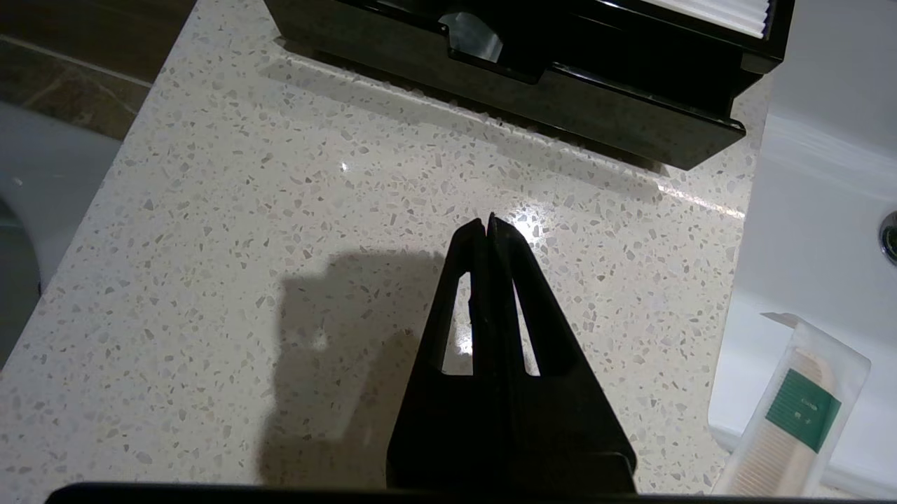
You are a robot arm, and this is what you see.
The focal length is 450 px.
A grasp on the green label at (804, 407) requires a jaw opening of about 0.028 meters.
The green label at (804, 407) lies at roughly 0.214 meters from the camera.
